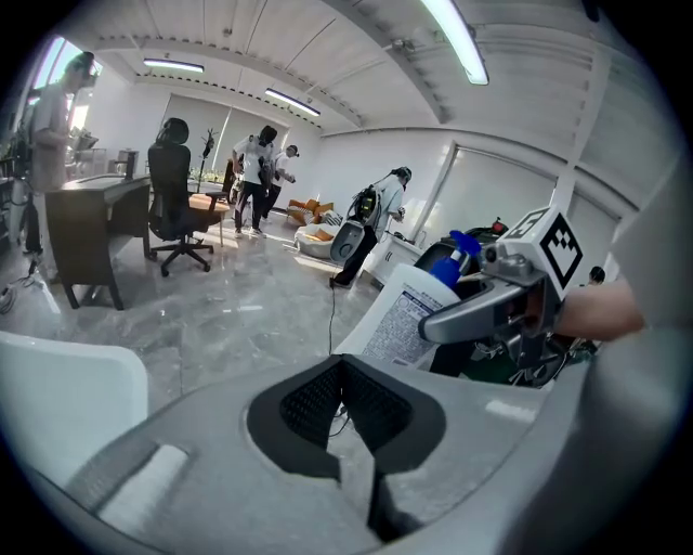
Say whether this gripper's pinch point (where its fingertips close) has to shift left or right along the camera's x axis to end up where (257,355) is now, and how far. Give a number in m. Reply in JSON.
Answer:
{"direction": "left", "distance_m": 0.525}

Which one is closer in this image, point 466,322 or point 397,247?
point 466,322

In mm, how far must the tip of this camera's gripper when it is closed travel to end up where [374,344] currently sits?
49

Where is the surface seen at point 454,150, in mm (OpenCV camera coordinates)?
(1724, -1963, 1878)

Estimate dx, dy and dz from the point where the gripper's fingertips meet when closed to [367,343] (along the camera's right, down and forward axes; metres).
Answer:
(0.016, 0.013, 0.045)

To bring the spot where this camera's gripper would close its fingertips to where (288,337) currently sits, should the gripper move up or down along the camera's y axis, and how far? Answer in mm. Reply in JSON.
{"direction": "down", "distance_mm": 378}

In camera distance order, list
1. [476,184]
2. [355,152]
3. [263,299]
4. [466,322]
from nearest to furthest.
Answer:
[466,322] < [263,299] < [476,184] < [355,152]

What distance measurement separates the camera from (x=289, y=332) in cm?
111.9

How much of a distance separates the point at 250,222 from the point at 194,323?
2179 mm

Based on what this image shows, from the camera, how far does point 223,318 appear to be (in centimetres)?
95.7

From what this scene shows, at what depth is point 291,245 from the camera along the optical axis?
2.603 metres

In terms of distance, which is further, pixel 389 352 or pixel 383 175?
pixel 383 175

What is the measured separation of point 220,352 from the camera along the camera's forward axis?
753 millimetres

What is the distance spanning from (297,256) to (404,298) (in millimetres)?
2317

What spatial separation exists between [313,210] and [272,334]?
11.779 feet

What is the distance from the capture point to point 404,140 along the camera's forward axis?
235.9 centimetres

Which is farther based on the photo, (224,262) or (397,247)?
(397,247)

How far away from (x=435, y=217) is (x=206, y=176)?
5464 mm

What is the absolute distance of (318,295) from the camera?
5.486ft

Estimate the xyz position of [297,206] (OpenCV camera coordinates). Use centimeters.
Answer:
(-122.5, -184.5, 405.7)

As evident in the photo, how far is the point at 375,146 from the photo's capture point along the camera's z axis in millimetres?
2826

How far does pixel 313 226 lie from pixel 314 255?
75.7cm

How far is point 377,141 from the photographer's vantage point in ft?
9.092

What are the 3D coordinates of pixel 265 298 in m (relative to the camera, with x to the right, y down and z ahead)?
(-0.663, 0.194, 1.313)

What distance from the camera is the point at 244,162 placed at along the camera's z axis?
5.469 ft

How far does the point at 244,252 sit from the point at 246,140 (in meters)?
1.424

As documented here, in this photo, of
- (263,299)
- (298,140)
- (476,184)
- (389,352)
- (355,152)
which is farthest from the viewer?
(298,140)
